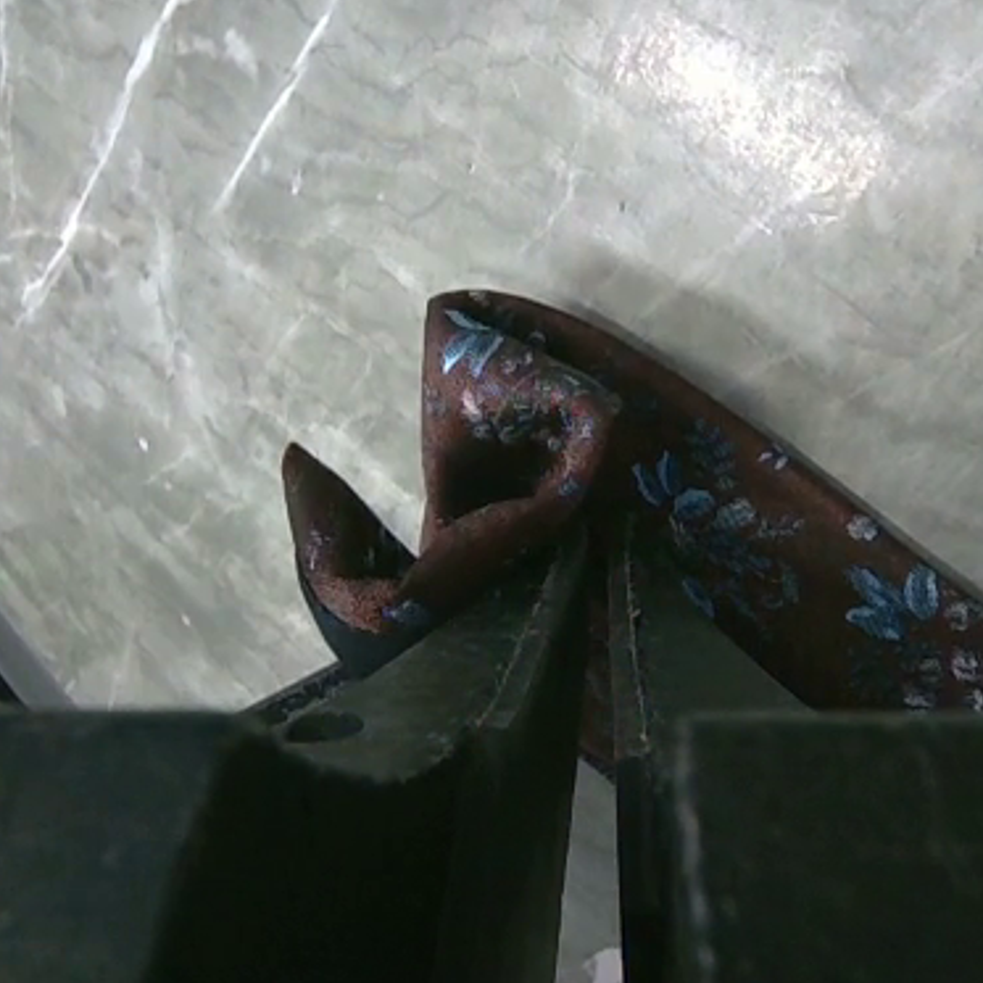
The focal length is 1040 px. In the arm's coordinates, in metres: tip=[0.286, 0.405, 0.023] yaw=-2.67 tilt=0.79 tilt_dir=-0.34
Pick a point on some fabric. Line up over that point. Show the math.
Fabric: at (552, 422)
Where the gripper would land: (626, 521)
Offset right in the image ≈ 0.003 m
Offset up in the image ≈ 0.022 m
Image right, in the arm's axes = (cos(yaw), sin(yaw)) = (cos(-2.67), sin(-2.67)) = (-0.891, -0.454)
Image up, in the arm's axes = (-sin(yaw), cos(yaw)) = (0.454, -0.891)
Move = offset right * image right + offset up * image up = 0.003 * (-0.891, -0.454) + 0.022 * (0.454, -0.891) = (0.007, -0.021) m
New position = tip + move = (0.286, 0.405) + (0.007, -0.021) = (0.293, 0.384) m
Distance to move = sqrt(0.007^2 + (-0.021)^2) = 0.022 m
Lined up before the move (within 0.02 m)? 0.022 >= 0.02, so no
